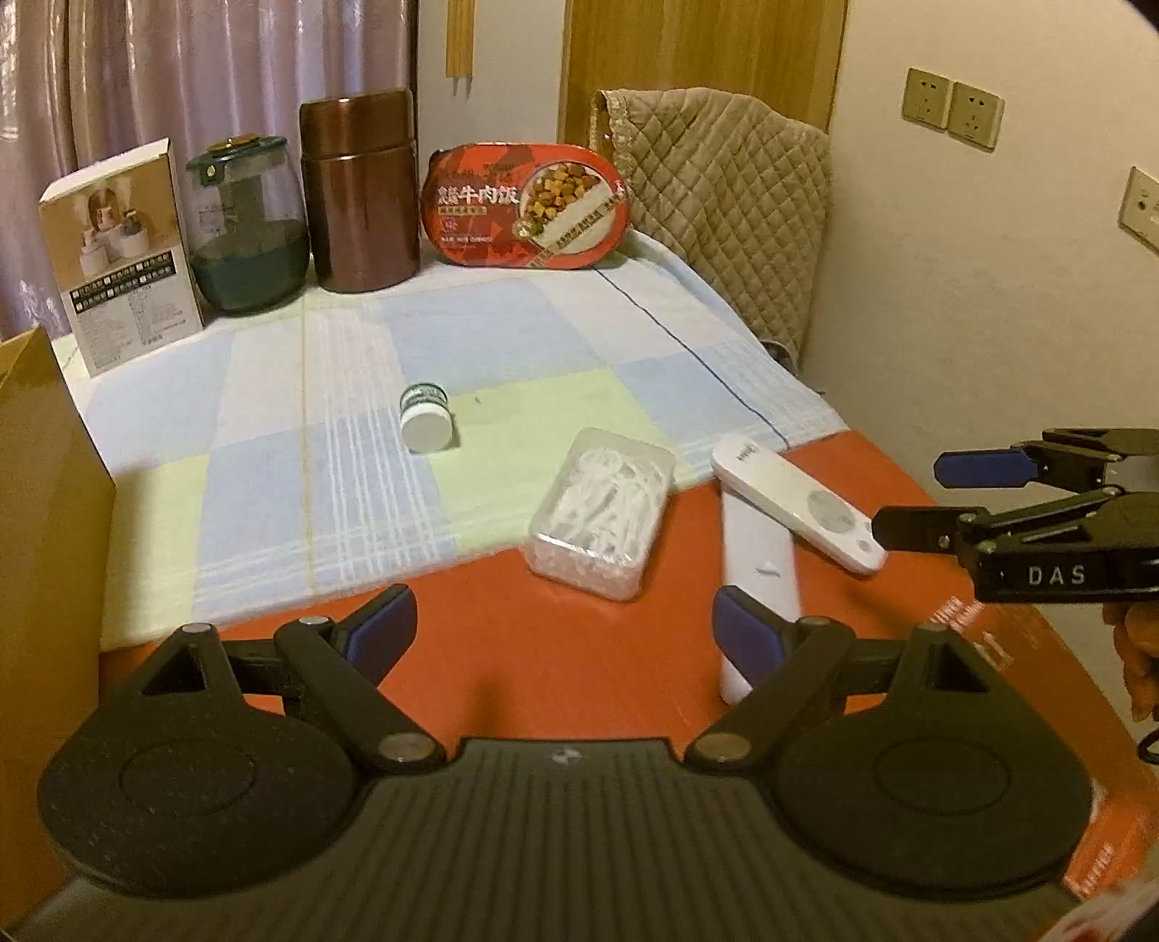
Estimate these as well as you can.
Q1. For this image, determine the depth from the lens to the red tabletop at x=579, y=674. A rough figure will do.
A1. 0.22 m.

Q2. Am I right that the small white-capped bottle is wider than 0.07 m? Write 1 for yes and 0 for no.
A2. 0

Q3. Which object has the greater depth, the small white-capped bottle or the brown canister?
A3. The brown canister.

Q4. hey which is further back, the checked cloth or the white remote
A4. The checked cloth.

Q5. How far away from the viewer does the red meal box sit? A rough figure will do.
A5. 0.50 m.

